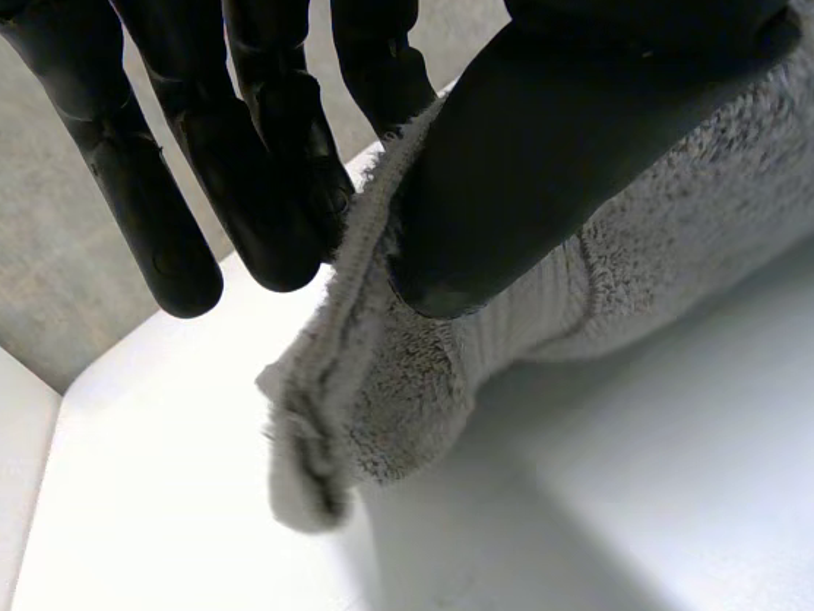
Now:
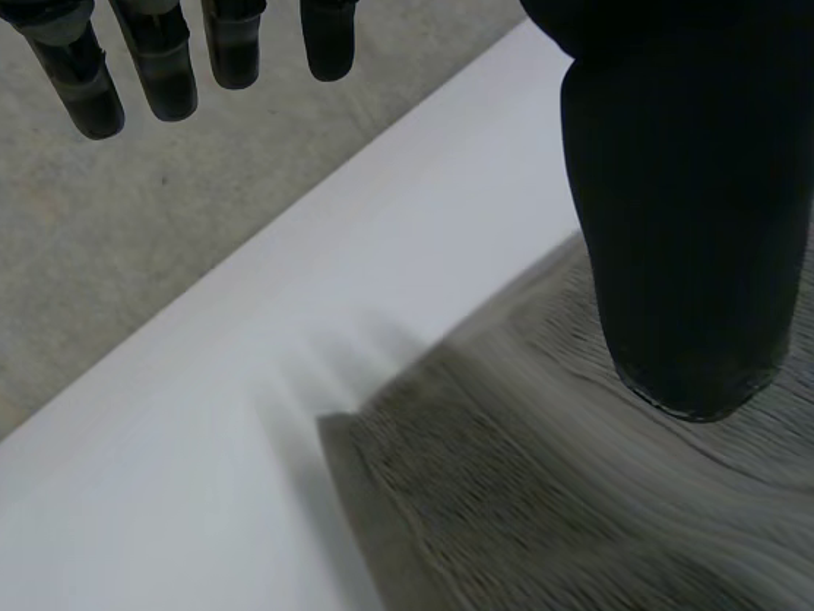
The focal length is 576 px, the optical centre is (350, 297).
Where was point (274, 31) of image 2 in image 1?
[319, 31]
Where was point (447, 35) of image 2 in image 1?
[467, 32]
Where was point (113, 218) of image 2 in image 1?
[186, 184]
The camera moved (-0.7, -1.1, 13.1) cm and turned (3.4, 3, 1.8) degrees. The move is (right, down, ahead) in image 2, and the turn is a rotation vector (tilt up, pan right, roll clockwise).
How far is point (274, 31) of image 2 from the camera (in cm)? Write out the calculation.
In image 1: (319, 31)
Lens distortion: small
With the camera's turn undone = (319, 31) rotated by (-3.4, -3, -1.8) degrees = (282, 72)
Shift in y = 72 - 31 = 41 px
Pixels from centre = 72 - 297 = -225 px
Depth = (focal length · move down - pixels from centre · move ahead) / shift = (576 · (-1.1) - (-225) · 13.1) / 41 = (-633.6 - (-2947.5)) / 41 = 2313.9 / 41 = 56.4 cm
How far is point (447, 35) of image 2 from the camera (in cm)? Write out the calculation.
In image 1: (467, 32)
Lens distortion: small
With the camera's turn undone = (467, 32) rotated by (-3.4, -3, -1.8) degrees = (426, 72)
Shift in y = 72 - 35 = 37 px
Pixels from centre = 72 - 297 = -225 px
Depth = (focal length · move down - pixels from centre · move ahead) / shift = (576 · (-1.1) - (-225) · 13.1) / 37 = (-633.6 - (-2947.5)) / 37 = 2313.9 / 37 = 62.5 cm
